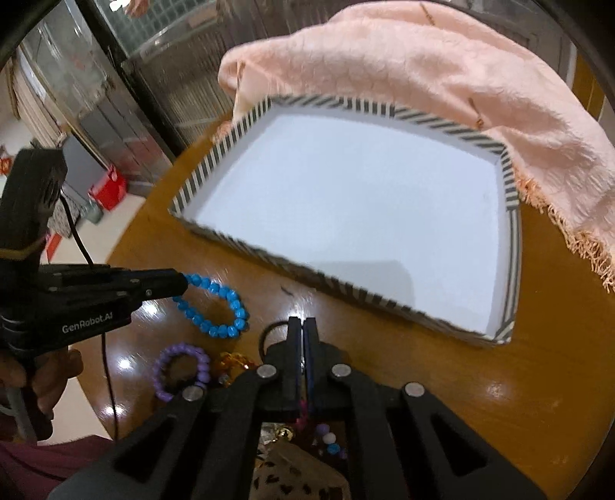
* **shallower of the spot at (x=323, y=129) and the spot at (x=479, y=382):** the spot at (x=479, y=382)
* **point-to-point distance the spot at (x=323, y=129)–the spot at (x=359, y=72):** 4.0 in
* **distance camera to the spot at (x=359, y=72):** 9.0 in
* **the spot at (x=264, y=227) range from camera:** 8.9 in
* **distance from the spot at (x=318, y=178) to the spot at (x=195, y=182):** 5.5 in
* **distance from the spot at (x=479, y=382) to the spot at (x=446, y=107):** 12.3 in
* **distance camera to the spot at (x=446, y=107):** 8.3 in
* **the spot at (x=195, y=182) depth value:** 9.5 in
